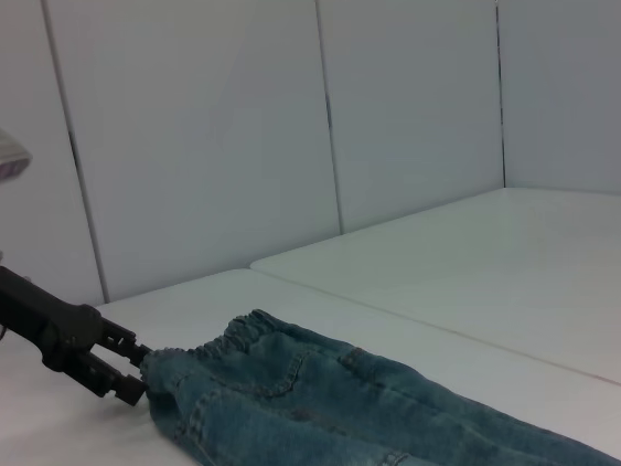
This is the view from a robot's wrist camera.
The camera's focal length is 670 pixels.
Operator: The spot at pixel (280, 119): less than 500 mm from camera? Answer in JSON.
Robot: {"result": false}
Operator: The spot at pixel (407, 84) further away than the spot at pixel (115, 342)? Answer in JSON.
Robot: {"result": true}
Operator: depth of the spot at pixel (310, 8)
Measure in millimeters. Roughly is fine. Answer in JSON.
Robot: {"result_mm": 986}
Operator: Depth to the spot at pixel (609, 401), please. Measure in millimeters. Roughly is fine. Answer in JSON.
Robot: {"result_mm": 482}
